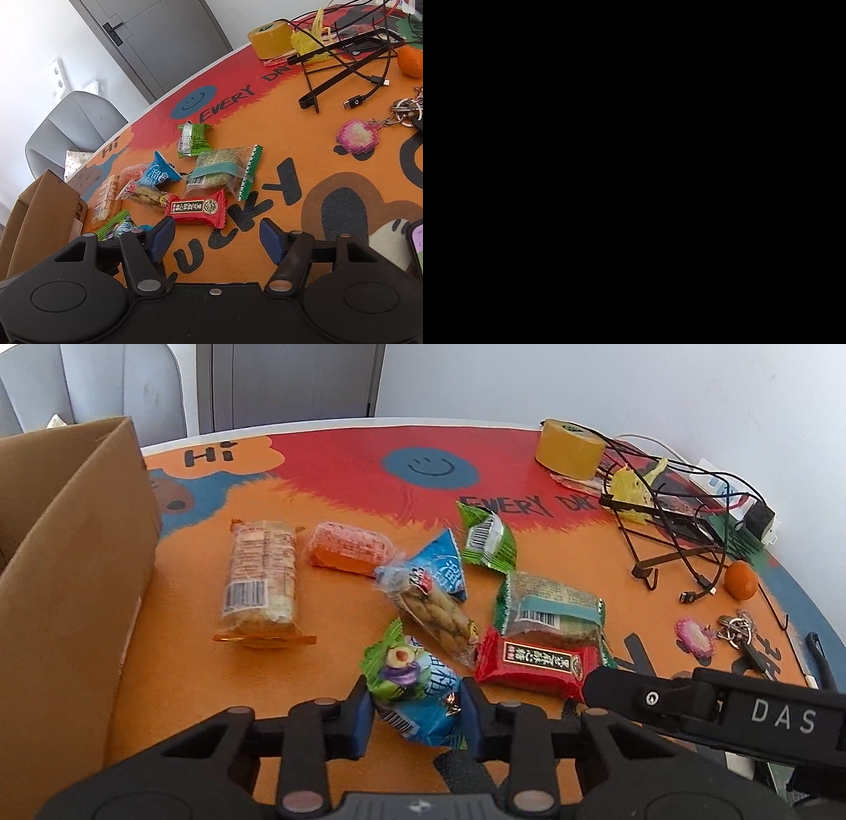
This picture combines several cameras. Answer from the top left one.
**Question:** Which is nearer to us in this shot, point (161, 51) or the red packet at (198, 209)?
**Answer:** the red packet at (198, 209)

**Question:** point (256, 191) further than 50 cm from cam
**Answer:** no

